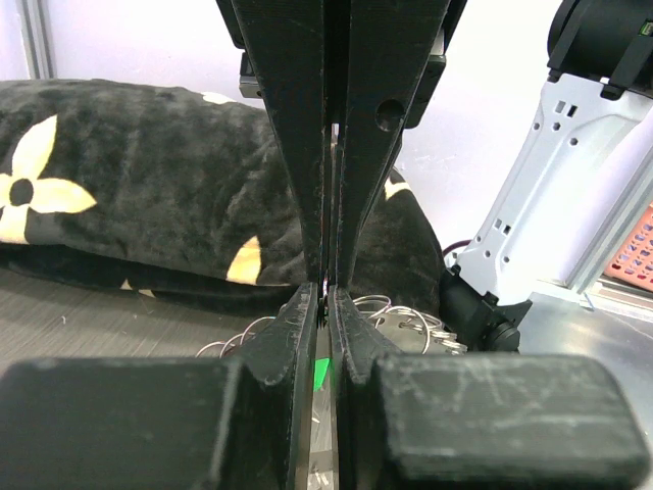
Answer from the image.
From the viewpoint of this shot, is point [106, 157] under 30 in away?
yes
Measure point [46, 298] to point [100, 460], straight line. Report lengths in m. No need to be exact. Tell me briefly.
The distance of point [46, 298] from point [100, 460] is about 0.53 m.
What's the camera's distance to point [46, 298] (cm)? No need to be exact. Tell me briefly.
From where the picture was taken, point [46, 298] is about 46 cm away.
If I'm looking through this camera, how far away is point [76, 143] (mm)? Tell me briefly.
The distance between the lens and point [76, 143] is 407 mm.
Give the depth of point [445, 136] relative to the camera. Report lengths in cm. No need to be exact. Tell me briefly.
The depth of point [445, 136] is 65 cm.
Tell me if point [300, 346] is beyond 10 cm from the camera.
no
